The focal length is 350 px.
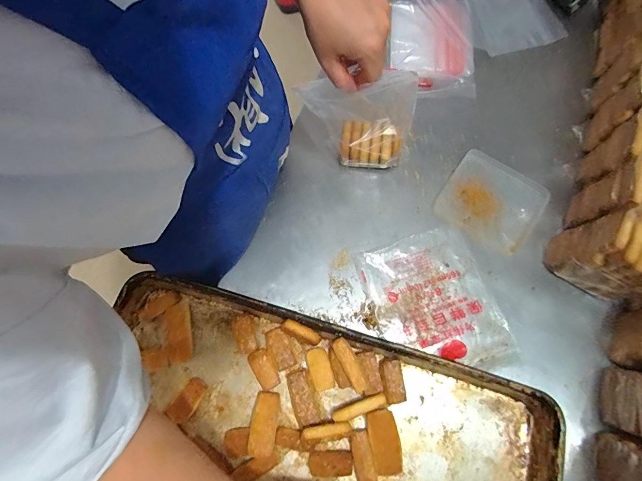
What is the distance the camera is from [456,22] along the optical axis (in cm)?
63.4

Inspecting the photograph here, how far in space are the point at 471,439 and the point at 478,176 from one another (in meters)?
0.384

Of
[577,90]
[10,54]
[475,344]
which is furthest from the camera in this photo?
[577,90]

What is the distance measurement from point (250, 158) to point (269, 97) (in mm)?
84

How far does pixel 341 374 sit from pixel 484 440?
20.4 cm

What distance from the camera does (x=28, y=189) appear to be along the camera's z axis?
158mm

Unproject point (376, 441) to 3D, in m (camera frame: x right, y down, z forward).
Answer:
(0.071, 0.260, 0.449)

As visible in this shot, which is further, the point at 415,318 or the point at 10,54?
the point at 415,318

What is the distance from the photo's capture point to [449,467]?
0.447m

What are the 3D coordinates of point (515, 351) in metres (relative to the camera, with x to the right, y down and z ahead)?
(0.274, 0.156, 0.489)

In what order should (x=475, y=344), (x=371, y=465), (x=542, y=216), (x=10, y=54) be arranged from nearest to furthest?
(x=10, y=54)
(x=371, y=465)
(x=475, y=344)
(x=542, y=216)

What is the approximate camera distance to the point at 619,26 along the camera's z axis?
61.1 cm

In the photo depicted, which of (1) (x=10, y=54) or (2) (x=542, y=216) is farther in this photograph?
(2) (x=542, y=216)

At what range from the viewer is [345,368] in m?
0.459

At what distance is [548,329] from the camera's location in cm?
50.5

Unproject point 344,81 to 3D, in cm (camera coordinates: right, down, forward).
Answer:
(2.7, -18.3, 39.9)

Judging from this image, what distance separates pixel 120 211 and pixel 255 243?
33.4 cm

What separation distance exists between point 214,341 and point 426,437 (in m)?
0.317

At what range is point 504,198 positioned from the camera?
55.3 centimetres

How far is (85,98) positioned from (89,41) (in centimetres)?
2.5

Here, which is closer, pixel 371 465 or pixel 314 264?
pixel 371 465

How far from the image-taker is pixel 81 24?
15.3 cm

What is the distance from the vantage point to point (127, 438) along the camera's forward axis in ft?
0.899
